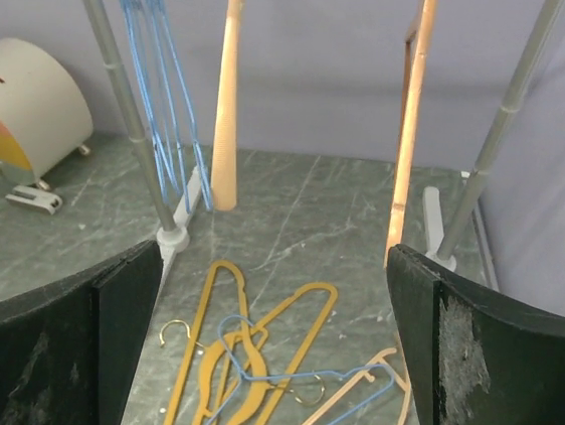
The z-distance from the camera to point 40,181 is 32.4 inches.
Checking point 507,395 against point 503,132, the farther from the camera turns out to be point 503,132.
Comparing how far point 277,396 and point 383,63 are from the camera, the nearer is point 277,396.
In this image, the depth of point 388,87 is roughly 30.4 inches.
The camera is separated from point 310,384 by 23.9 inches.
